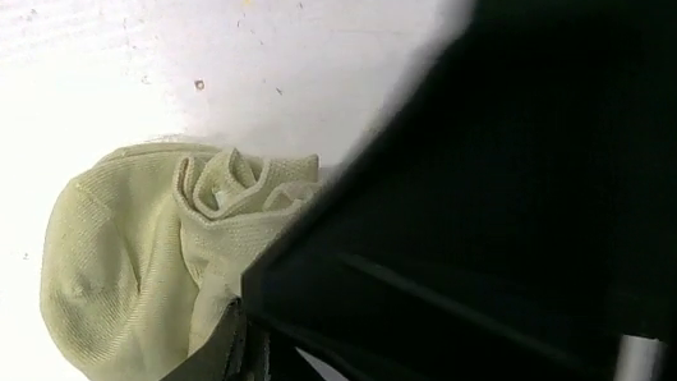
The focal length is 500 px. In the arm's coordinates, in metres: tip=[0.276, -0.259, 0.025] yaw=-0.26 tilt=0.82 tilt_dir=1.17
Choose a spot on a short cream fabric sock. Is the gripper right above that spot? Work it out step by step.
Short cream fabric sock: pixel (155, 234)
Spot straight below the gripper: (254, 307)
Error right in the image ≈ -0.031 m
Error up in the image ≈ 0.024 m
Image right, in the arm's axes = (cos(yaw), sin(yaw)) = (cos(-0.26), sin(-0.26)) = (0.966, -0.257)
Image up, in the arm's axes = (-sin(yaw), cos(yaw)) = (0.257, 0.966)
Move = error right × image right + error up × image up = -0.031 × (0.966, -0.257) + 0.024 × (0.257, 0.966) = (-0.024, 0.031) m
Goal = tip + move = (0.276, -0.259) + (-0.024, 0.031) = (0.252, -0.228) m
Distance to move = √((-0.024)² + 0.031²) = 0.039 m
Lined up (within 0.02 m)? 0.039 ≥ 0.02, so no
